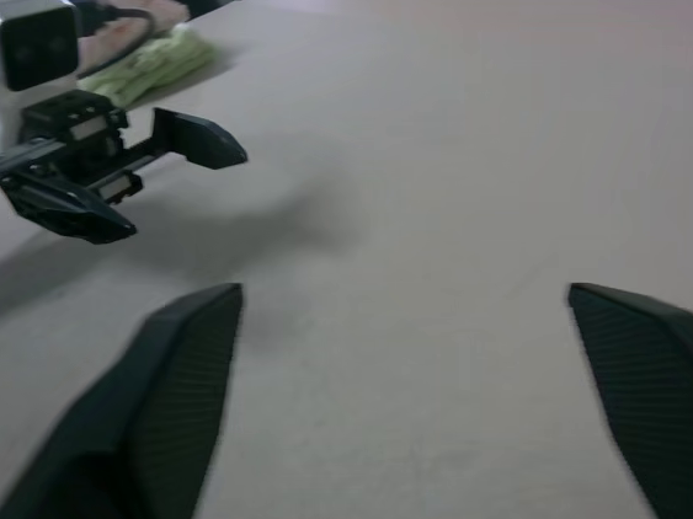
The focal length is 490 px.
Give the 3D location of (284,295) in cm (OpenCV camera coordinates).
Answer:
(-3.4, 2.0, 26.9)

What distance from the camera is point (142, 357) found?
0.224 ft

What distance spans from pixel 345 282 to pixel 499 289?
0.266 feet

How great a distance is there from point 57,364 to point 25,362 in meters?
0.022

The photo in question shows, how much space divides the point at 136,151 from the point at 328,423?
0.664 feet

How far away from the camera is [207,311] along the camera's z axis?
0.272 ft

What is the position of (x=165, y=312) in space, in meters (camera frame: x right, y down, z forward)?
(-0.030, 0.009, 0.081)

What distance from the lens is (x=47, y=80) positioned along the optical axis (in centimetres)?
25.7

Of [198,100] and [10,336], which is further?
[198,100]

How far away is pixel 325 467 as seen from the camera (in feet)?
0.659

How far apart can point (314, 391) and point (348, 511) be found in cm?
5.5

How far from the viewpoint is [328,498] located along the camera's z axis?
0.192 metres

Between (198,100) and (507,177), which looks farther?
(198,100)

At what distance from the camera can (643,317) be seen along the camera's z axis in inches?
3.03

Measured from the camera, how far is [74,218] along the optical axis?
0.242 m

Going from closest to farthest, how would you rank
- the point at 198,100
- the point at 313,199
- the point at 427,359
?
1. the point at 427,359
2. the point at 313,199
3. the point at 198,100

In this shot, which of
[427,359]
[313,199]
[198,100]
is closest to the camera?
[427,359]

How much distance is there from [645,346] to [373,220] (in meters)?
0.229

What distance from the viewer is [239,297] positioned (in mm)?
102

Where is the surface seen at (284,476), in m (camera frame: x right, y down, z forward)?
(-0.025, 0.089, 0.200)

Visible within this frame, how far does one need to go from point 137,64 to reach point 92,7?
0.238 metres

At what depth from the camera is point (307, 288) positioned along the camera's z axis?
0.270 meters
